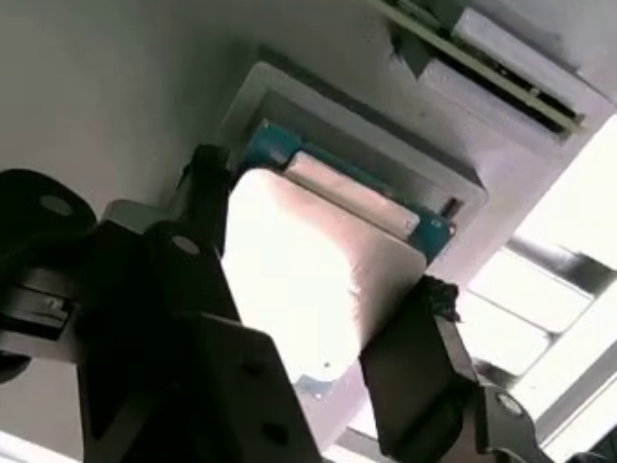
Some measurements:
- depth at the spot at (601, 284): 20 centimeters.
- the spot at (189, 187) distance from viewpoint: 13 centimeters.
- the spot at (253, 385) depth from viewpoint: 8 centimeters.
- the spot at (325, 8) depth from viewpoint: 15 centimeters.
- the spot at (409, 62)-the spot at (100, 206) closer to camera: The spot at (409, 62).
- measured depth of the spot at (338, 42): 16 centimeters.
